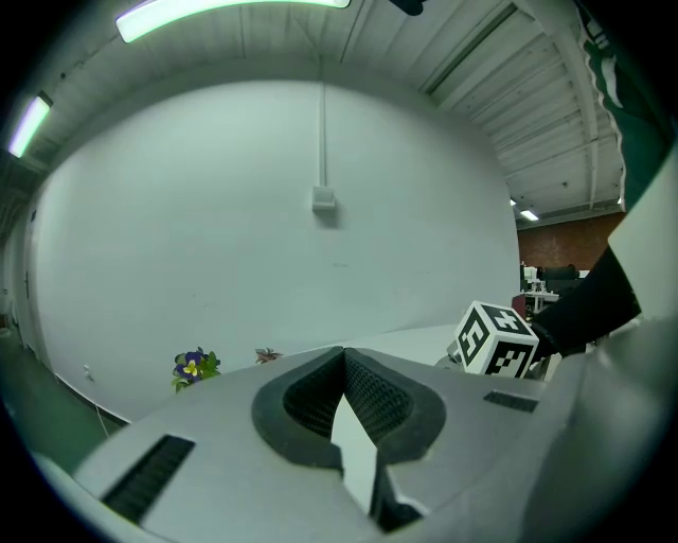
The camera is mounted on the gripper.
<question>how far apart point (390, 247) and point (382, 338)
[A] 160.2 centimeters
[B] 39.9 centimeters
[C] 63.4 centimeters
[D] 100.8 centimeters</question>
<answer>[B]</answer>
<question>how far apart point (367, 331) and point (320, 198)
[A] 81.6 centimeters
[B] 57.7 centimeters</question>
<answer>[B]</answer>
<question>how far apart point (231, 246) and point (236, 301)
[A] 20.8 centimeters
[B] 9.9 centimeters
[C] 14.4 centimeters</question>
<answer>[A]</answer>
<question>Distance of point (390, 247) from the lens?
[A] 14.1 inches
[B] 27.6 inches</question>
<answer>[B]</answer>
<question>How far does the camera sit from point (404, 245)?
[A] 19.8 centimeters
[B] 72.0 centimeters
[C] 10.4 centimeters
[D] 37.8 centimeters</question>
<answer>[B]</answer>
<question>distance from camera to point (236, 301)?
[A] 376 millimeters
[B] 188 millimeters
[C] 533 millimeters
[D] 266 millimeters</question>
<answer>[C]</answer>
